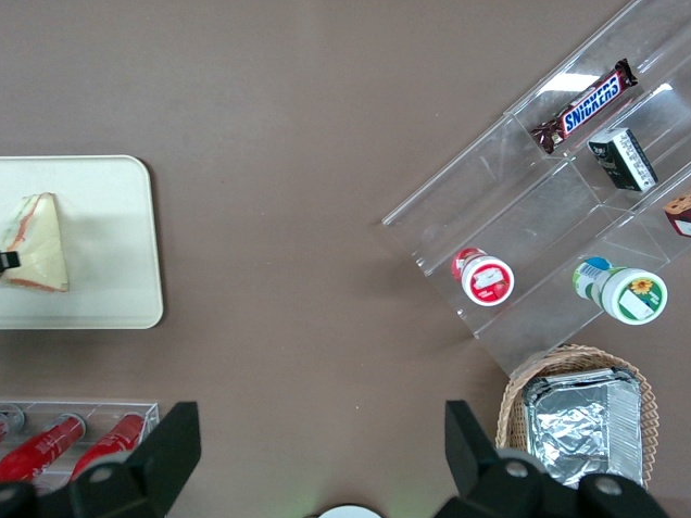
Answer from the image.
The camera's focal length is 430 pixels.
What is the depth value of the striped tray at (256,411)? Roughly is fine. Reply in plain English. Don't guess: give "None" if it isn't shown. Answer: None
